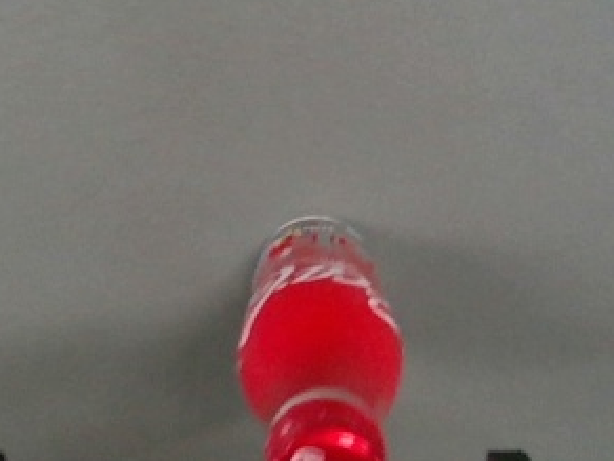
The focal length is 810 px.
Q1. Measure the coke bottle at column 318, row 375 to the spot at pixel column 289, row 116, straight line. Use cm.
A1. Approximately 14.7 cm

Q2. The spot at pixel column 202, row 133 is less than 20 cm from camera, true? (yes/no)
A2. No

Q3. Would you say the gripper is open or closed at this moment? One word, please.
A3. Open

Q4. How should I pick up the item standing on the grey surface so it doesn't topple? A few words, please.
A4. Grip firmly around its middle

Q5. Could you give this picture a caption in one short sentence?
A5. A red-labelled bottle seen from above on a plain grey surface.

